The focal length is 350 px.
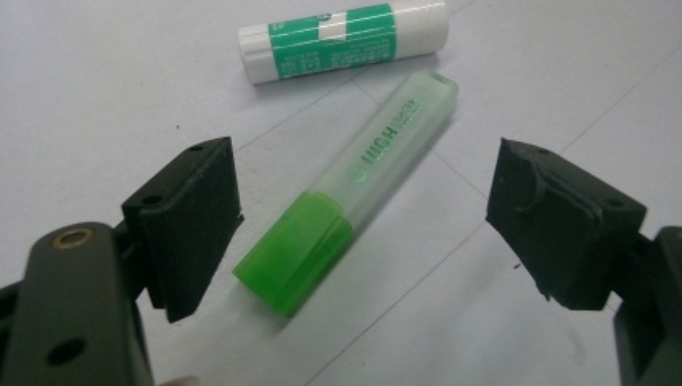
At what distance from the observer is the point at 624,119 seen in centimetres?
15.5

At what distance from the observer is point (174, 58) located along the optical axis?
0.603 ft

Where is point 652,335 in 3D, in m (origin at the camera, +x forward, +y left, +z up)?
(0.061, -0.055, -0.025)

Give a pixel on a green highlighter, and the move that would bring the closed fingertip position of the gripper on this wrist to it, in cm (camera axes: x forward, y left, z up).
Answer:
[354, 184], offset (2.4, 0.0, -0.1)

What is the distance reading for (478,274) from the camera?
127mm

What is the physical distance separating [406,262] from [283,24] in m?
0.117

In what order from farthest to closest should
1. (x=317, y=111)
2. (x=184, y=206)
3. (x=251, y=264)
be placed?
1. (x=317, y=111)
2. (x=251, y=264)
3. (x=184, y=206)

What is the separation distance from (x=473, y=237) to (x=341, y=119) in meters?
0.077

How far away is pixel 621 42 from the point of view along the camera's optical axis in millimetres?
176

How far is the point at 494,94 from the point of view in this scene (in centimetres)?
16.4

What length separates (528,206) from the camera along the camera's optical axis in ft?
0.284

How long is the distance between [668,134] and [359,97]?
0.136 meters

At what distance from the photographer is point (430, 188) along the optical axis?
0.472ft

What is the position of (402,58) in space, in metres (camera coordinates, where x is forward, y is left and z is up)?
(0.171, -0.030, 0.066)

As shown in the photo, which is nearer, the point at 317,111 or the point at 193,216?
the point at 193,216

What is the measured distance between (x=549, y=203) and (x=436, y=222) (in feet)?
0.195

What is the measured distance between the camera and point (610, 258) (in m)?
0.070
